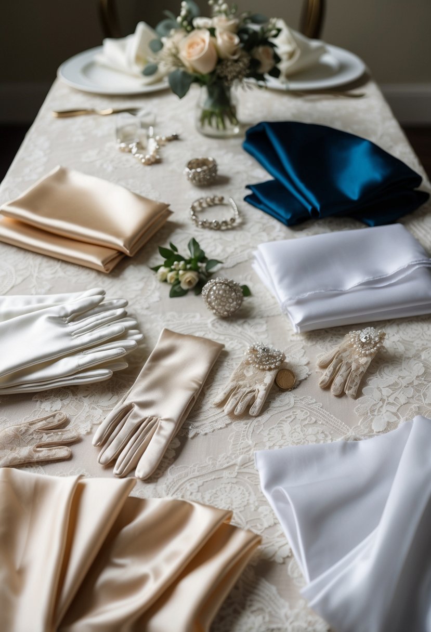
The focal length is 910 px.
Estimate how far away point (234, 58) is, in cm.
156.6
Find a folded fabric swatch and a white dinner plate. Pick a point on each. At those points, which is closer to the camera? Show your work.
Folded fabric swatch: pixel (328, 175), depth ≈ 151.7 cm
White dinner plate: pixel (101, 76), depth ≈ 194.7 cm
Comparison: 151.7 < 194.7
Closer to the camera: folded fabric swatch
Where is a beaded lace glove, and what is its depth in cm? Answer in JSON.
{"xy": [251, 381], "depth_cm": 117.3}
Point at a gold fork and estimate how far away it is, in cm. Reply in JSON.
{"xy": [92, 111], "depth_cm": 179.9}
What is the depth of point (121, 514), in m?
1.022
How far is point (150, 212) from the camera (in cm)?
142.5
